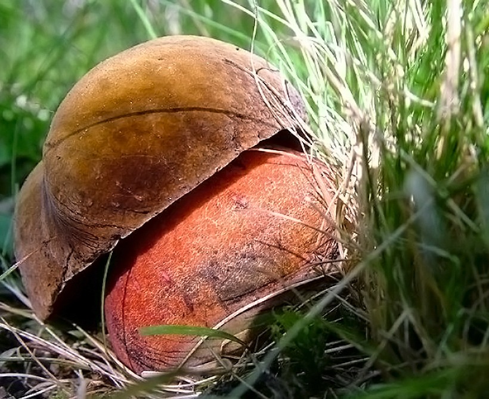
Find the depth of the bolete mushroom @ (172, 193).
A) 524 mm B) 1005 mm C) 273 mm D) 142 mm

C

Please tell me the depth of the brown mushroom cap @ (138, 150) as seen from the camera.
A) 275 mm B) 440 mm C) 172 mm

A

The blade of grass over mushroom @ (189, 331) from the brown mushroom cap @ (138, 150), distance?
A) 106 mm B) 55 mm

B

